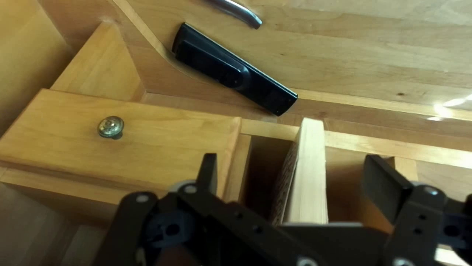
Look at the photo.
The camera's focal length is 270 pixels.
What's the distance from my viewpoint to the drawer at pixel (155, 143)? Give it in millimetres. 234
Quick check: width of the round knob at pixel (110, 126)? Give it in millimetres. 20
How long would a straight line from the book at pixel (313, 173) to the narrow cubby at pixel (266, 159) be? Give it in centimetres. 9.7
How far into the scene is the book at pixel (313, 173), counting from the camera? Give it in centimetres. 19.6
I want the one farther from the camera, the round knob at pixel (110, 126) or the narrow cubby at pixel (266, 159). narrow cubby
